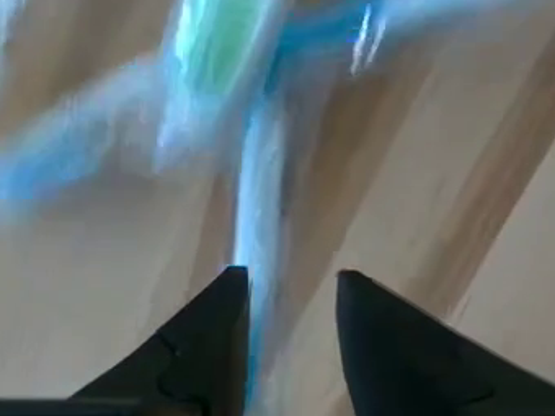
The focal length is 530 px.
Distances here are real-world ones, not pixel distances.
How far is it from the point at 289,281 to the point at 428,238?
0.141 feet

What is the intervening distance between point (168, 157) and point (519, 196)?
10.3 centimetres

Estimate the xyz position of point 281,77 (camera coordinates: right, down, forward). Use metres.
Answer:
(0.001, -0.034, 0.137)

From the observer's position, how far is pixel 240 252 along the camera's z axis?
151 millimetres

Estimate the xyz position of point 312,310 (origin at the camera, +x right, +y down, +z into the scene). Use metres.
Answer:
(0.010, 0.031, 0.160)

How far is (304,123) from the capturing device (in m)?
0.143

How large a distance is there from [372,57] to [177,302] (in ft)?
0.285

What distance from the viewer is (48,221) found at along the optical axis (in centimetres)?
13.9

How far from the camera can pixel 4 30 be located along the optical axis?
0.400ft

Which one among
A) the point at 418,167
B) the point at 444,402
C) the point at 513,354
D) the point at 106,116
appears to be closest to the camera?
the point at 444,402

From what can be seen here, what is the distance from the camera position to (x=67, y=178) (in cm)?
13.6

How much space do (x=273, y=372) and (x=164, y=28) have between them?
105 mm

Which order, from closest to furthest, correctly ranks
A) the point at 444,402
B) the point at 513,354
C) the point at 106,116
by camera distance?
the point at 444,402
the point at 106,116
the point at 513,354

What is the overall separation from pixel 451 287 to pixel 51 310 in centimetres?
11.9

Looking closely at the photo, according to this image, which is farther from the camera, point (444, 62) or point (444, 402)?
point (444, 62)

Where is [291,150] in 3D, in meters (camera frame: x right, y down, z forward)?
(0.004, -0.016, 0.145)

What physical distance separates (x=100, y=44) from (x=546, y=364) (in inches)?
6.69

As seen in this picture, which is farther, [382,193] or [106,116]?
[382,193]

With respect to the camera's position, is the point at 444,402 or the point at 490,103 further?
the point at 490,103

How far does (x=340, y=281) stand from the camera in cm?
10.4

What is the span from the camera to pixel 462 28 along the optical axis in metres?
0.142

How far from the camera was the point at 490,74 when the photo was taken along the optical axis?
0.485ft

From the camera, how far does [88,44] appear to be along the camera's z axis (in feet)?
0.412
